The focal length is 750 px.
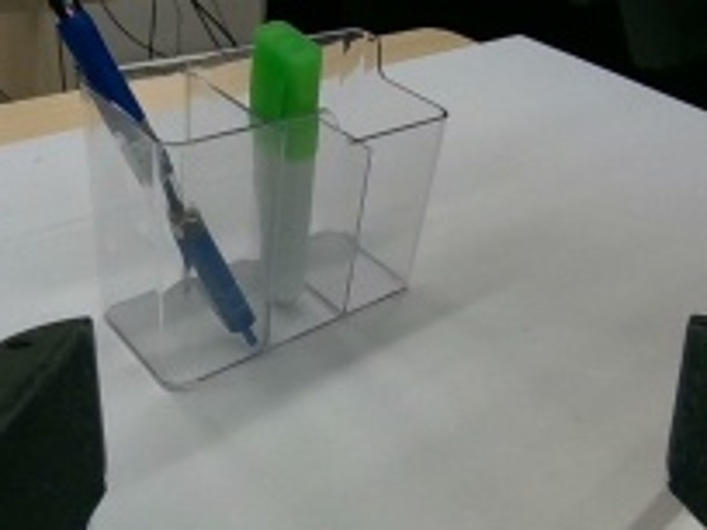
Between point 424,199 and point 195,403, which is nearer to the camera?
point 195,403

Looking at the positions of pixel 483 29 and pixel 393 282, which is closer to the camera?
pixel 393 282

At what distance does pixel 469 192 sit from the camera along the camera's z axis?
0.435 meters

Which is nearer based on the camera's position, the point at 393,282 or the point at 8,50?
the point at 393,282

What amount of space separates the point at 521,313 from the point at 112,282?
18.0cm

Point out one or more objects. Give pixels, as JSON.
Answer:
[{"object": "clear holder", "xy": [278, 219]}]

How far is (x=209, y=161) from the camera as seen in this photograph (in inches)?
8.93

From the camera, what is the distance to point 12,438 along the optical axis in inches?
2.71

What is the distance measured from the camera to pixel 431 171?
1.010ft

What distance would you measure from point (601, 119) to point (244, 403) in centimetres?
39.3

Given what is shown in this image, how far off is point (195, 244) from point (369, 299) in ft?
0.346

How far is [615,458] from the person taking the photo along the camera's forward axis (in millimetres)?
275

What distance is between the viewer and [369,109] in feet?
1.057

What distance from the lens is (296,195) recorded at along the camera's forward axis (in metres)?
0.260

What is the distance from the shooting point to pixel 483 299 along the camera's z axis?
1.147 ft

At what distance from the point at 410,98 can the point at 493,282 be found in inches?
4.01

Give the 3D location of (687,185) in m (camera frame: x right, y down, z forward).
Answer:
(0.211, -0.050, 0.484)

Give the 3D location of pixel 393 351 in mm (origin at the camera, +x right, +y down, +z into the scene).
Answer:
(16, 36, 309)
